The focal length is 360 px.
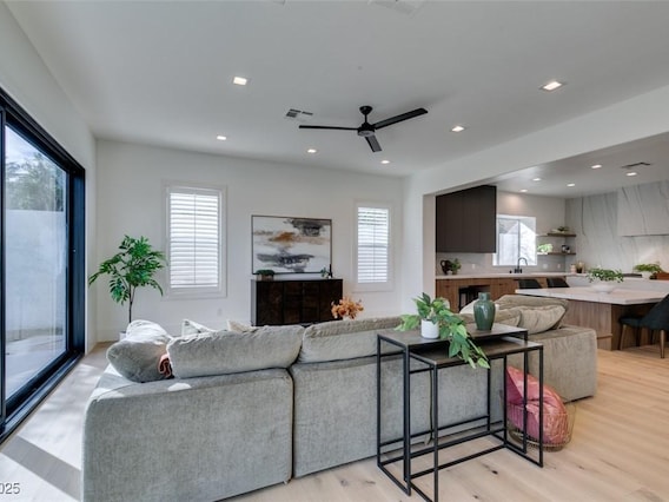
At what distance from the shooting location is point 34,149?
10.5ft

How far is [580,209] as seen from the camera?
29.7 ft

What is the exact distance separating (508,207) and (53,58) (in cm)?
842

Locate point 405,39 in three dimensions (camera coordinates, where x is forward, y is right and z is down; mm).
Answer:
(2705, 528, -1570)

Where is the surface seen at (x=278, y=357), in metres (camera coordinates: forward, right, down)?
(2.04, -0.32, 0.60)

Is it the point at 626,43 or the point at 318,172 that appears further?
the point at 318,172

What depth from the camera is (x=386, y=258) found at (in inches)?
285

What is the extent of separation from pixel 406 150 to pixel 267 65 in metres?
2.89

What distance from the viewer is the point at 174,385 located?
5.83 ft

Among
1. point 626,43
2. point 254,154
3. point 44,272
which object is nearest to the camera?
point 626,43

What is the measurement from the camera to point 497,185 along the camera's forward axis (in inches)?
306

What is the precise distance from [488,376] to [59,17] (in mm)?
3839

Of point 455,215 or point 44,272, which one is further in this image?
point 455,215

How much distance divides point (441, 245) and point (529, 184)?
2.30 meters

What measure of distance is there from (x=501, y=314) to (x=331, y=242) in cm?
409

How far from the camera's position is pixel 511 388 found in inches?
100

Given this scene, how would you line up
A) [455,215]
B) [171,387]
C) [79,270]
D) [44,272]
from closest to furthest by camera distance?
[171,387] → [44,272] → [79,270] → [455,215]

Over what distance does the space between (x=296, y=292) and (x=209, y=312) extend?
141 cm

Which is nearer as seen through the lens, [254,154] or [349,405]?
[349,405]

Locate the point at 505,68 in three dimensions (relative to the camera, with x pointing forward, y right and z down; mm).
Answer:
(3133, 1467, -1560)

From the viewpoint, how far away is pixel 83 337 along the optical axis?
14.3 ft

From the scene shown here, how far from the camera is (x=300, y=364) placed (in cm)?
211

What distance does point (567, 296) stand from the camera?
5.12 m
